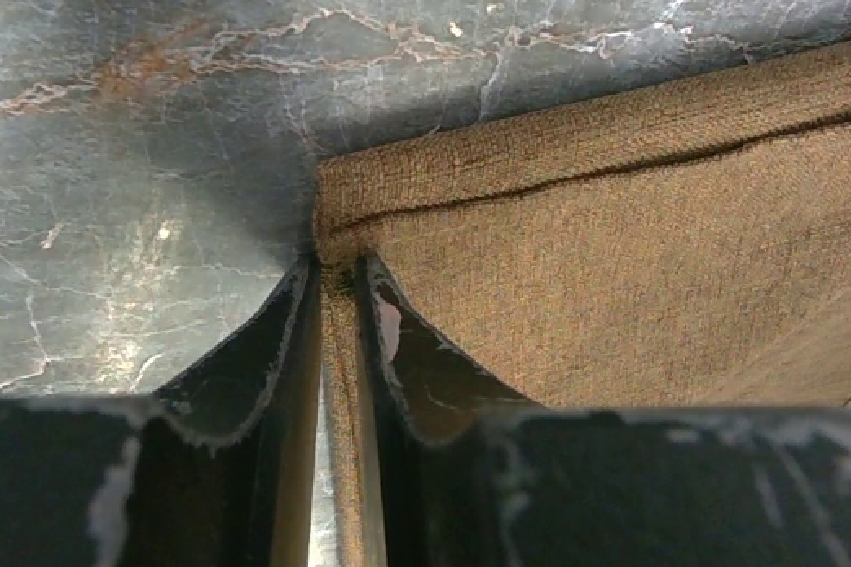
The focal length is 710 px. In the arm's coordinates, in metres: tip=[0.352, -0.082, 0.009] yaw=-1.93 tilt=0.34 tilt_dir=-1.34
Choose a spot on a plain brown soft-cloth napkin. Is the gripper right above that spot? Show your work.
Plain brown soft-cloth napkin: at (705, 238)
Spot straight below the gripper: (333, 264)
Error right in the image ≈ 0.100 m
Error up in the image ≈ -0.019 m, after correcting for the viewing angle (in raw pixels, the point is above the landing spot)
Image right, in the arm's axes = (cos(yaw), sin(yaw)) = (cos(-1.93), sin(-1.93)) = (-0.352, -0.936)
Image up, in the arm's axes = (-sin(yaw), cos(yaw)) = (0.936, -0.352)
Move = error right × image right + error up × image up = 0.100 × (-0.352, -0.936) + (-0.019) × (0.936, -0.352) = (-0.053, -0.087) m
New position = tip + move = (0.352, -0.082) + (-0.053, -0.087) = (0.299, -0.169) m
Length of the move = √((-0.053)² + (-0.087)²) = 0.102 m
Lined up (within 0.02 m)? 0.102 ≥ 0.02, so no
